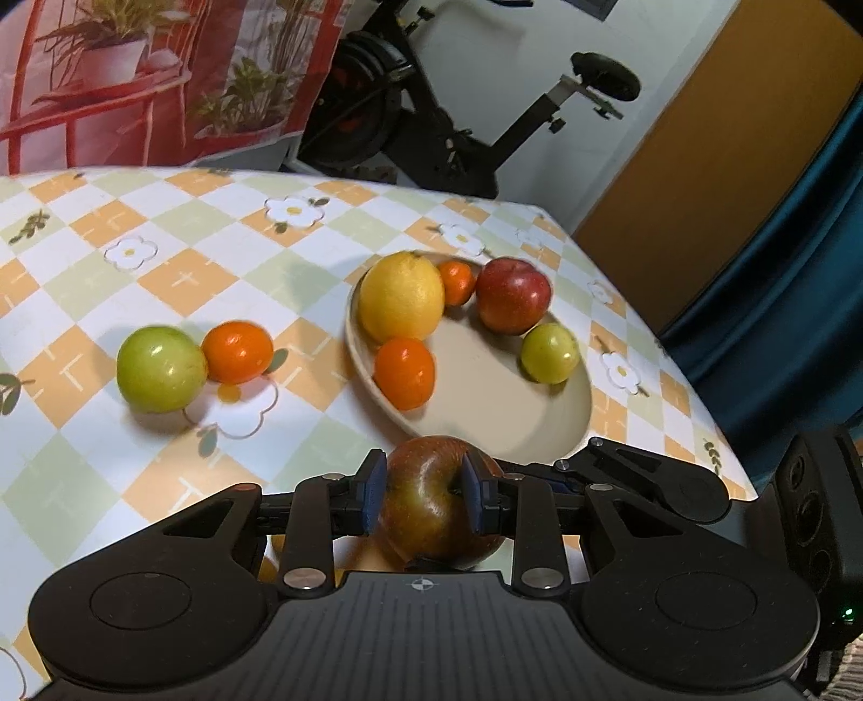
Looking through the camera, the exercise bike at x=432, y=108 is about 101 centimetres away.
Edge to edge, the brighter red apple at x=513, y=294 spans 6 centimetres.
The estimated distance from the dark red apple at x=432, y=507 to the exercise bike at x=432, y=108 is 118 centimetres.
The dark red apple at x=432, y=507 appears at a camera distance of 14 centimetres.
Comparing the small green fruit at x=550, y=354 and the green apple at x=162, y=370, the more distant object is the small green fruit.
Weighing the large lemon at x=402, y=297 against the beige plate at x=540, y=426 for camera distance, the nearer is the large lemon.
